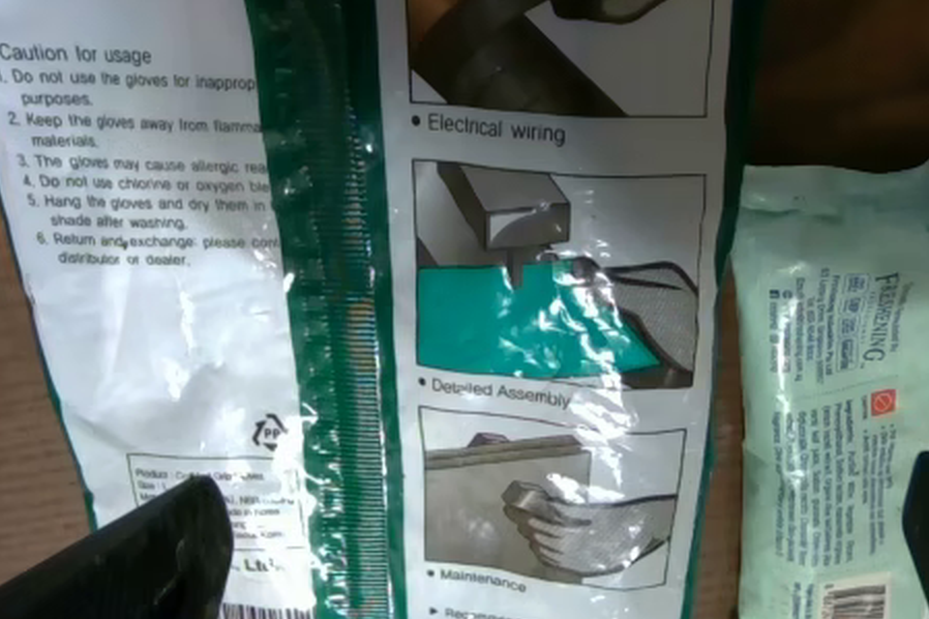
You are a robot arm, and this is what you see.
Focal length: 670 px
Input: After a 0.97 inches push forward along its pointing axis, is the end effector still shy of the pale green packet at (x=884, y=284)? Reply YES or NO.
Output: YES.
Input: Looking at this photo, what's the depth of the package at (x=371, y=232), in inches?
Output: 4.6 inches.
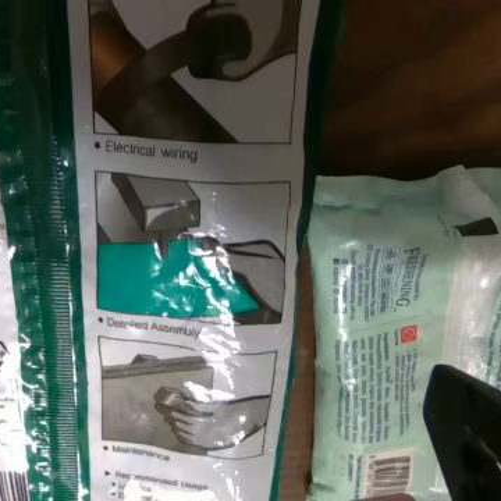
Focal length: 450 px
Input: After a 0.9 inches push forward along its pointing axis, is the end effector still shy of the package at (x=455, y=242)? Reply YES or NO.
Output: YES.
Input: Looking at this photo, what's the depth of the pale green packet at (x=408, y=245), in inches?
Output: 4.8 inches.
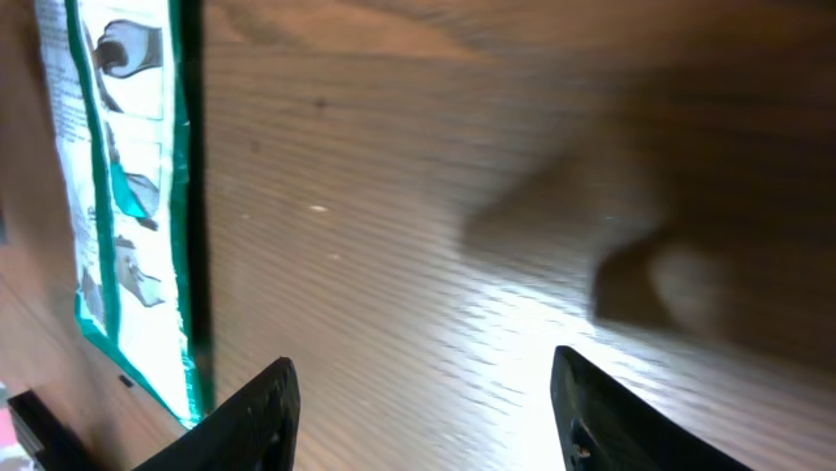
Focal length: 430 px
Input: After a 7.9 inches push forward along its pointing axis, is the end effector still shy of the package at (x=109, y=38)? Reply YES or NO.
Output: NO.
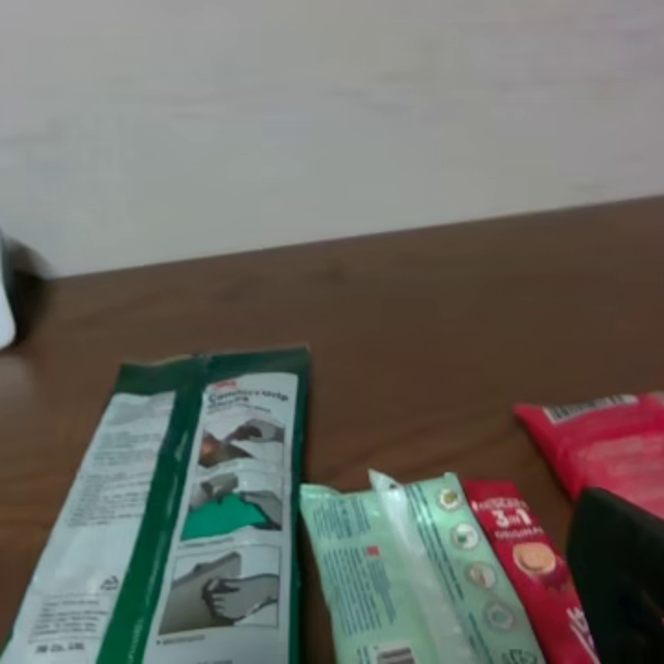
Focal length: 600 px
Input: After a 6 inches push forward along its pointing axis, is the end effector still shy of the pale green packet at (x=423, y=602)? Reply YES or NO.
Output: NO.
